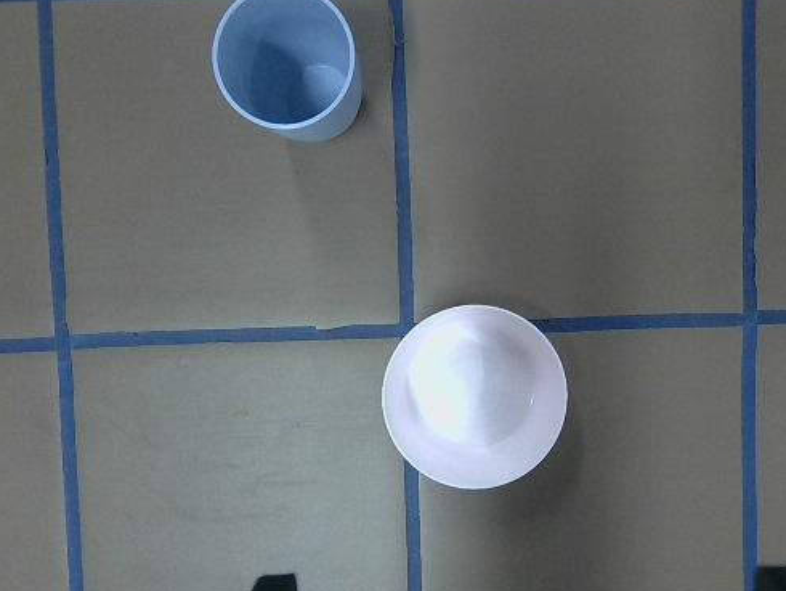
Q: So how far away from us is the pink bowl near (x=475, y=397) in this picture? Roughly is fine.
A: 20 inches.
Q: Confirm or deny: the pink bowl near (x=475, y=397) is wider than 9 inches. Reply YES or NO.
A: NO.
